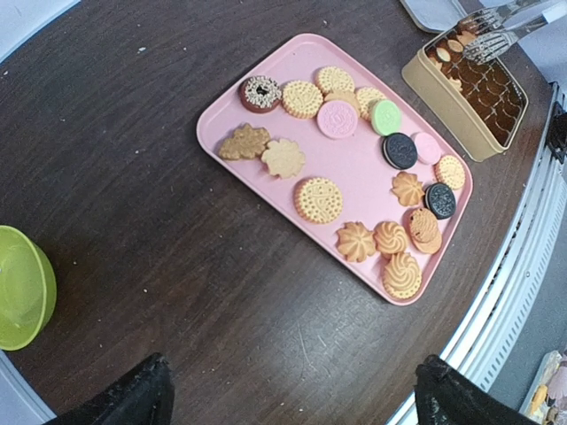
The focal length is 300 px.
Operator: Splitting the image down the middle, would the right piece hold less or more of the green bowl at (34, 272) than the left piece?
a) more b) less
Robot: b) less
Operator: To centre the green bowl at (34, 272) by trimming the frame, which side should I trim, right or left?
a) left b) right
Robot: b) right
